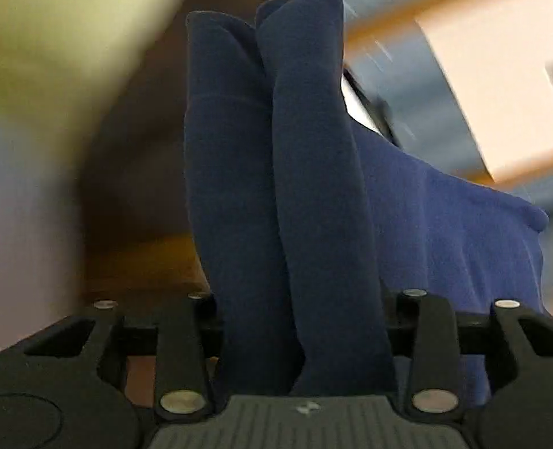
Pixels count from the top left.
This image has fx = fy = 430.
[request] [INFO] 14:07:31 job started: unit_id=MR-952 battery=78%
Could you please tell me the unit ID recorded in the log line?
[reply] MR-952
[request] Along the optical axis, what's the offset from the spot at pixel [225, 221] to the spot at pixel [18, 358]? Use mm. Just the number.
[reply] -41
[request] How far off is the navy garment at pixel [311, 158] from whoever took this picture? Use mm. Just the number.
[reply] 102
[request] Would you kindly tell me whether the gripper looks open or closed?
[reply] Open
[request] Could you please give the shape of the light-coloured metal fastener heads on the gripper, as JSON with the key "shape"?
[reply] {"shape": "round"}
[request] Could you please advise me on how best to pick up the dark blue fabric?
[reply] Pinch a raised fold gently
